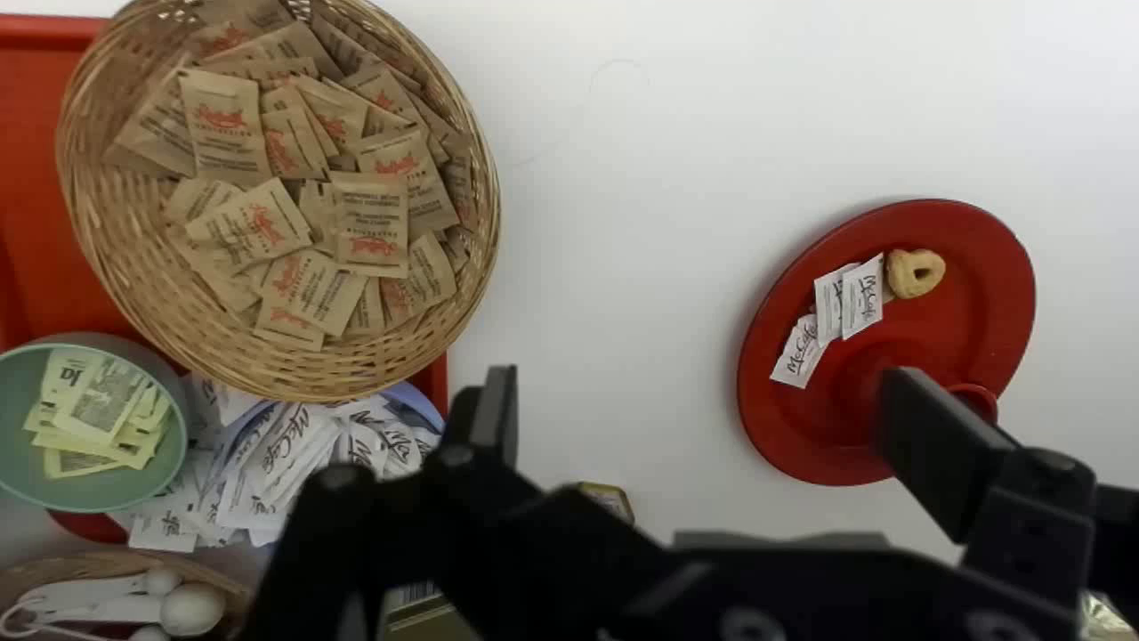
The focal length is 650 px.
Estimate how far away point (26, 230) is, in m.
0.41
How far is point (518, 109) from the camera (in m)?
0.43
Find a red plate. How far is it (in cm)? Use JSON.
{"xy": [988, 267], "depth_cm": 52.4}
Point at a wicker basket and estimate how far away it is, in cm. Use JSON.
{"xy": [480, 267], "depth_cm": 39.1}
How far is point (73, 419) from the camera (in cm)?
42.7
